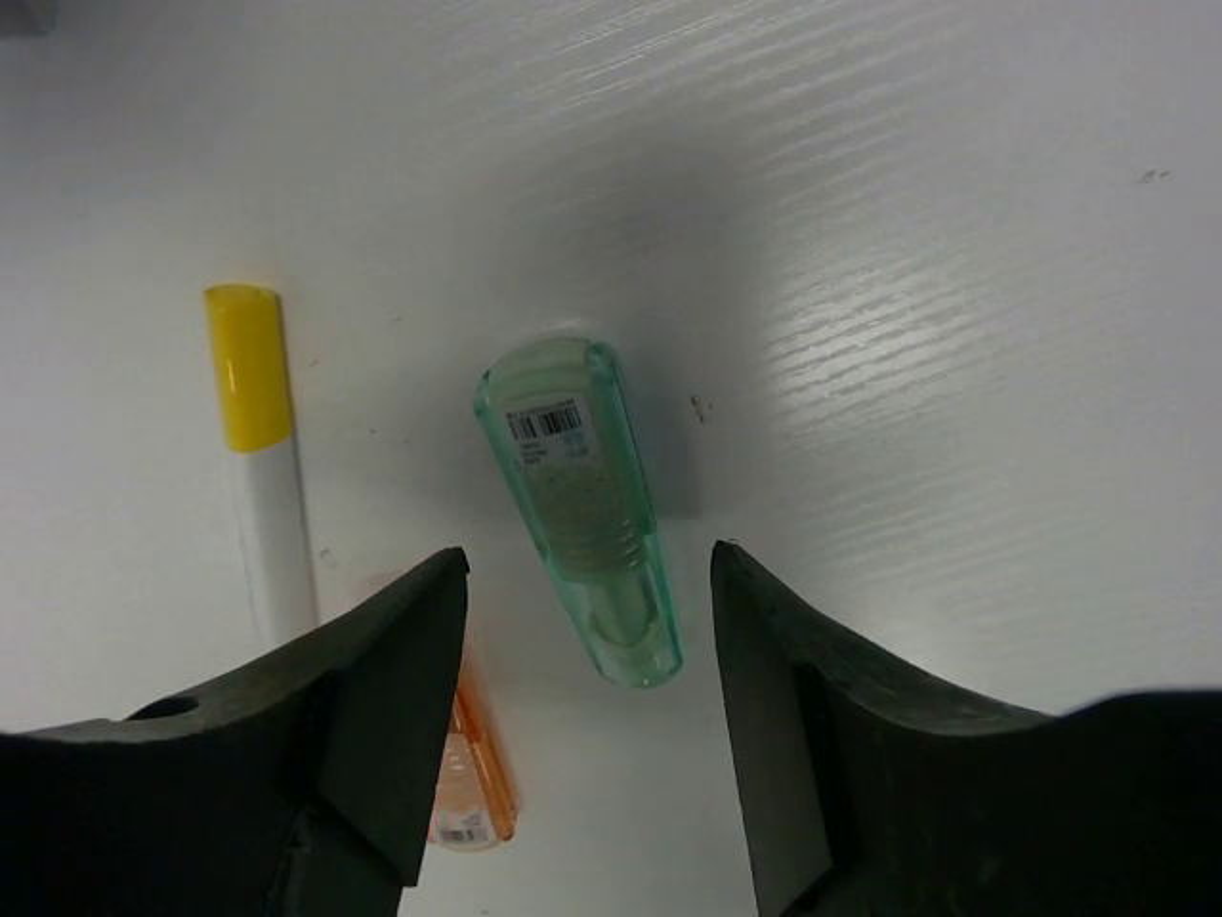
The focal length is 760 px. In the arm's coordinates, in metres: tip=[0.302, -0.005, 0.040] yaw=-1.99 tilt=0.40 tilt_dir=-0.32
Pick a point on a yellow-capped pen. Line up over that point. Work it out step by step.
Yellow-capped pen: at (243, 314)
Going straight down, the gripper lands at: (590, 546)
Offset right in the picture ≈ -0.063 m
Offset up in the picture ≈ 0.048 m
Picture right, in the arm's axes = (cos(yaw), sin(yaw)) = (cos(-1.99), sin(-1.99)) = (-0.407, -0.913)
Picture up, in the arm's axes = (-sin(yaw), cos(yaw)) = (0.913, -0.407)
Move = offset right × picture right + offset up × picture up = -0.063 × (-0.407, -0.913) + 0.048 × (0.913, -0.407) = (0.069, 0.038) m
New position = tip + move = (0.302, -0.005) + (0.069, 0.038) = (0.371, 0.033) m
Distance to move = √(0.069² + 0.038²) = 0.079 m
Lined up already (within 0.02 m)? 0.079 ≥ 0.02, so no
